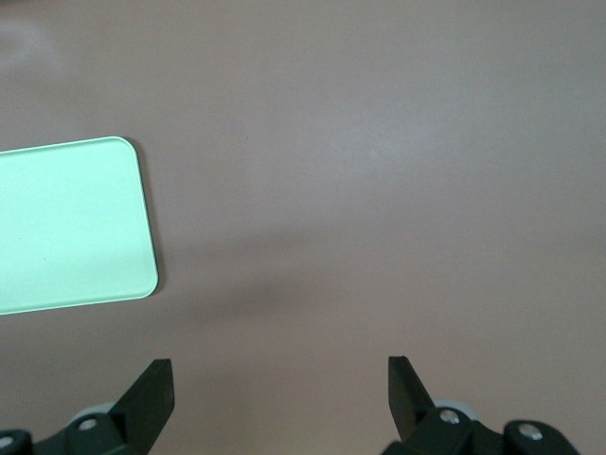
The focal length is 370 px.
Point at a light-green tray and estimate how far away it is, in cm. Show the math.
Pixel: (77, 246)
Edge pixels: (61, 144), (80, 304)
Apparent size = √((80 - 61)² + (304 - 144)²) = 161 px
True size ≈ 26.7 cm
Distance from the camera = focal length · true size / apparent size = 370 · 26.7 / 161 = 61.4 cm
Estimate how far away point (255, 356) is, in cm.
62.0
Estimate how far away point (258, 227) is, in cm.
59.2
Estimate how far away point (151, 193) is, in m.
0.592
